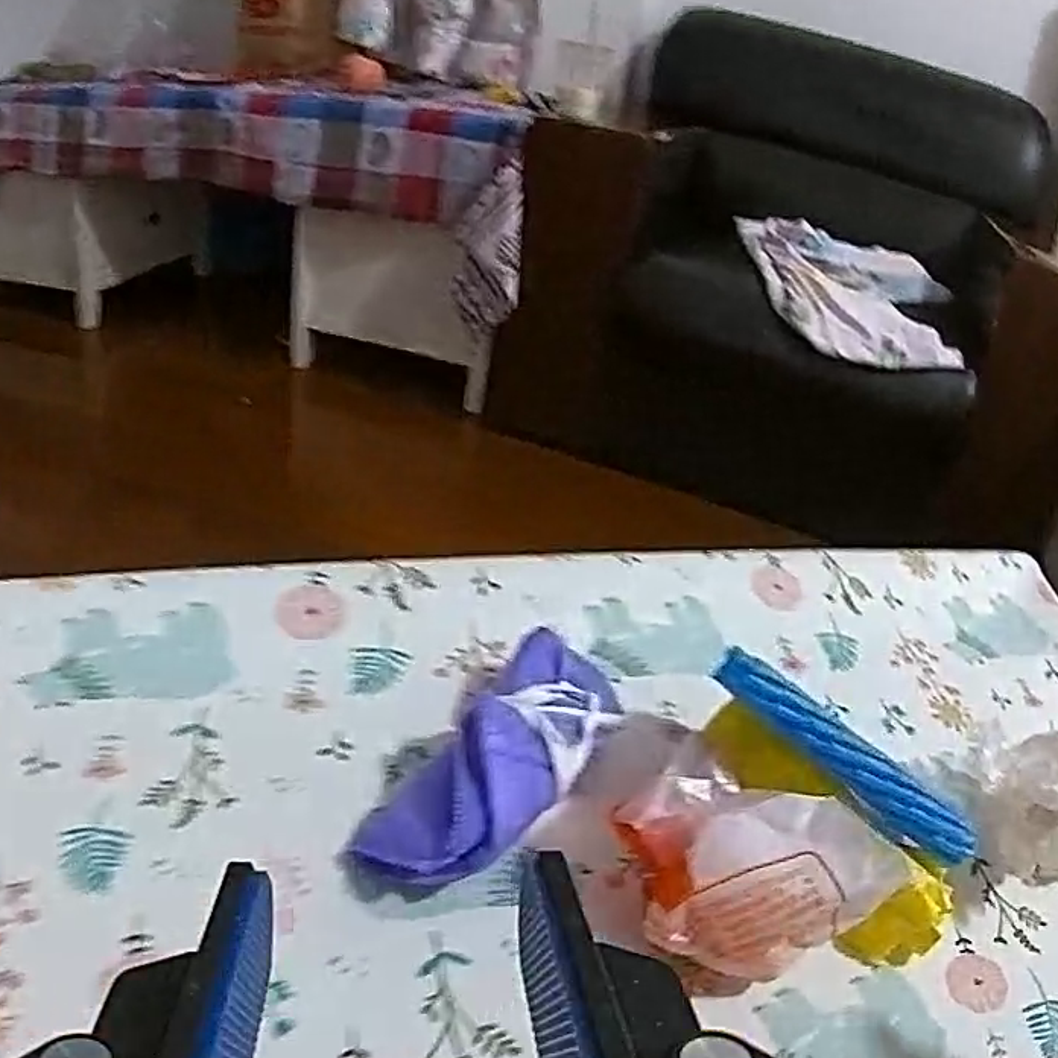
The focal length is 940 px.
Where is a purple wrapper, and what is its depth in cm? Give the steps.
Location: (484, 777)
Endpoints: (444, 739), (537, 820)
Apparent span = √((537 - 444)² + (820 - 739)²) = 123 px
Real span ≈ 3.4 cm
Depth = focal length × real span / apparent span = 940 × 3.4 / 123 = 26.0 cm
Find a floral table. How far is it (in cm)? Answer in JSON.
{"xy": [119, 800], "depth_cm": 25.5}
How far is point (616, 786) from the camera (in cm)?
27.6
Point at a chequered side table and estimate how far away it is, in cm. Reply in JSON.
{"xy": [240, 131], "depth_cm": 142.0}
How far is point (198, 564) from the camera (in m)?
1.194
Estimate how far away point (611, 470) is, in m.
1.470
